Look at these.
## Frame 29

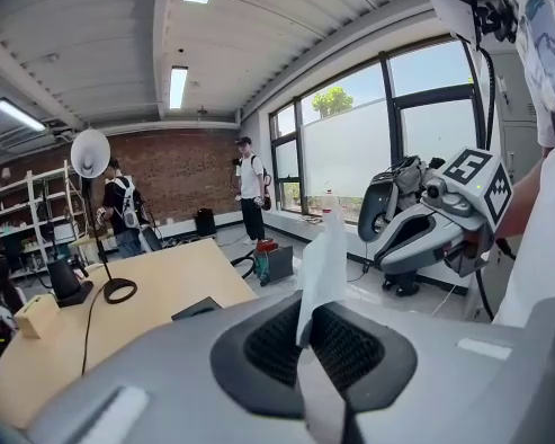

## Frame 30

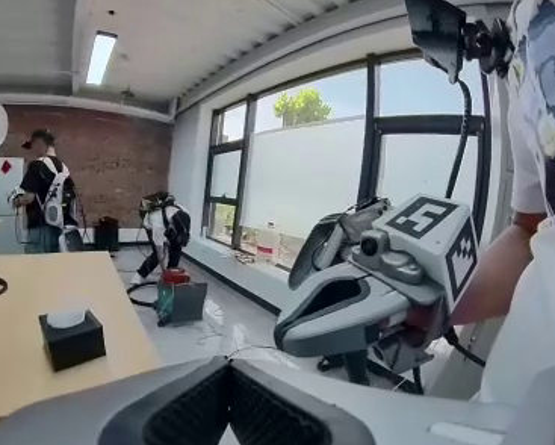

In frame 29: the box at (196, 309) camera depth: 0.4 m.
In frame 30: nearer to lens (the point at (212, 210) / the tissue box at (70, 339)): The tissue box at (70, 339).
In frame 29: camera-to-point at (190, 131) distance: 3.6 m.
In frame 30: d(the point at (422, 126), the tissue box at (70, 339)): 2.3 m.
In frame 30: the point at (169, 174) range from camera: 4.3 m.
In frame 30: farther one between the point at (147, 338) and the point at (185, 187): The point at (185, 187).
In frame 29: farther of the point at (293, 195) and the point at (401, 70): The point at (293, 195).
